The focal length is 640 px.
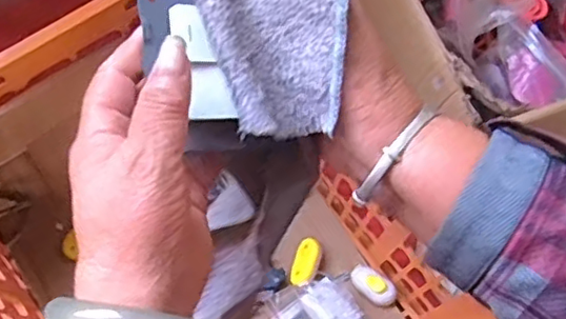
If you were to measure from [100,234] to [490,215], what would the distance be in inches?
6.88

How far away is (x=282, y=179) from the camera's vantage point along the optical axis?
36.0 centimetres

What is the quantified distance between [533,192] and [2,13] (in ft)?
2.719

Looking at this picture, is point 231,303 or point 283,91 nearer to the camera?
point 283,91

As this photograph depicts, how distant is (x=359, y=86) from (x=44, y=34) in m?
0.409

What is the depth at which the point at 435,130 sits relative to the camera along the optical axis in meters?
0.308

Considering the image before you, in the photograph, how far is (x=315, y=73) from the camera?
30.4 cm

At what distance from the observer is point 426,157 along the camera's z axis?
0.306m

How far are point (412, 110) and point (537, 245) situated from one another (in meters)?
0.086

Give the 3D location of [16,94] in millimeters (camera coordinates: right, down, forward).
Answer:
(-253, -61, 607)

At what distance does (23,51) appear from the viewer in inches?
23.33

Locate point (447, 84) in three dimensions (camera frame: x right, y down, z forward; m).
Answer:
(0.144, -0.064, 0.571)

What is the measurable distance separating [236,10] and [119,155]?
0.303 feet

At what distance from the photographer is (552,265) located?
291 millimetres

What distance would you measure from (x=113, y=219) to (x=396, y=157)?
13.4 centimetres

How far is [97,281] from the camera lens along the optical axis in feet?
0.850

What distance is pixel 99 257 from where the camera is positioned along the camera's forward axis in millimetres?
260

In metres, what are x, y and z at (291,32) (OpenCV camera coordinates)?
(0.004, -0.059, 0.307)

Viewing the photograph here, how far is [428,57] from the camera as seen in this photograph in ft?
1.938
